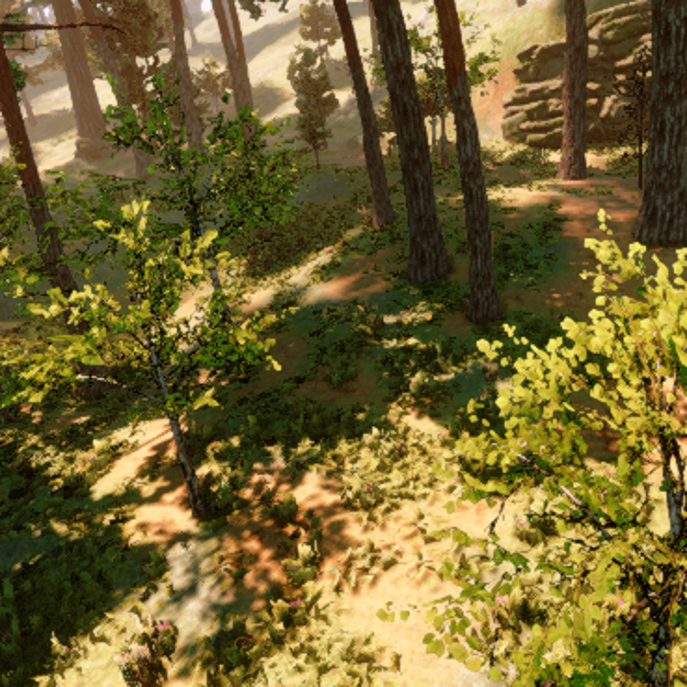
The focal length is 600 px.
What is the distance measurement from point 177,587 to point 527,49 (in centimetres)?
3439

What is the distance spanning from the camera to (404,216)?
23.0 meters

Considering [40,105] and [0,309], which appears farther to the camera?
[40,105]

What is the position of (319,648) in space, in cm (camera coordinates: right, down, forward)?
(-28, 389, 824)

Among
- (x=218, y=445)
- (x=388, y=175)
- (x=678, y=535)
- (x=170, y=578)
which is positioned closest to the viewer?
(x=678, y=535)

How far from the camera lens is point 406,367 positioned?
14160 mm

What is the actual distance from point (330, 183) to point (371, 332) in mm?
16010

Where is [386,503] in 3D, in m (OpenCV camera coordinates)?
(0.75, 2.61, 10.29)

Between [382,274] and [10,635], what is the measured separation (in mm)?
13113

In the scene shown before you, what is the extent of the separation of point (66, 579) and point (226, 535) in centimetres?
263

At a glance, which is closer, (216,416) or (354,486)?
(354,486)

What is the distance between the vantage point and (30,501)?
12697 mm

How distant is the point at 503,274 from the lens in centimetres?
1691

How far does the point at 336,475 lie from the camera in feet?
37.5

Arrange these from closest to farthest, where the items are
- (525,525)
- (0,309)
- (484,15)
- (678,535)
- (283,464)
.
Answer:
1. (678,535)
2. (525,525)
3. (283,464)
4. (0,309)
5. (484,15)

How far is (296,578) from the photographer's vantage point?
925 centimetres

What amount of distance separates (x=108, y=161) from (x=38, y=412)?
105ft

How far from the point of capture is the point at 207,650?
8.61 meters

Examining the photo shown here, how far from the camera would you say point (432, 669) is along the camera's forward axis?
7.83 metres

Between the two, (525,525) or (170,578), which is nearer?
(525,525)

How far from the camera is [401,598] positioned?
876cm

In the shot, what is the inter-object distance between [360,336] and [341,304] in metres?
2.34

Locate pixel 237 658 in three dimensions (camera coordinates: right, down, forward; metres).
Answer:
(-1.33, 3.99, 8.29)
